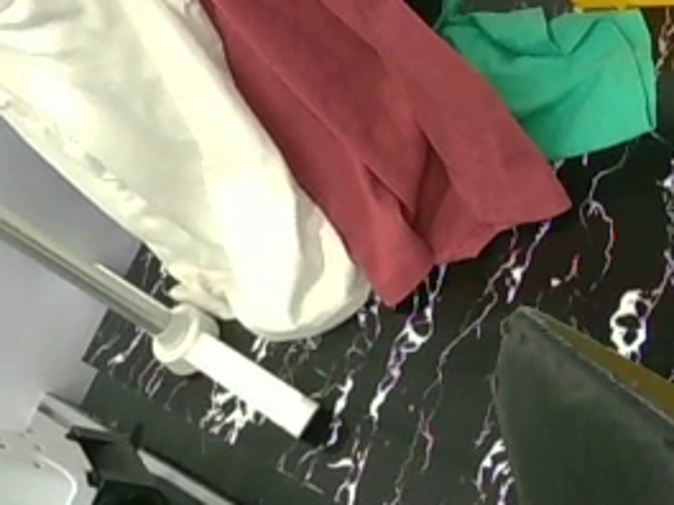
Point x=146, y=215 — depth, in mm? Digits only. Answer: 862
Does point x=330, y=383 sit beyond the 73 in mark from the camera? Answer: No
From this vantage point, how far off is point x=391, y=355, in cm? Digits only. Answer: 75.8
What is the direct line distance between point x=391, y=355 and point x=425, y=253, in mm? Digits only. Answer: 80
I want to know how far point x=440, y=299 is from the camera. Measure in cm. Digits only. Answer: 75.4
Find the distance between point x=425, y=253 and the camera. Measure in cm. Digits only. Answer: 74.6
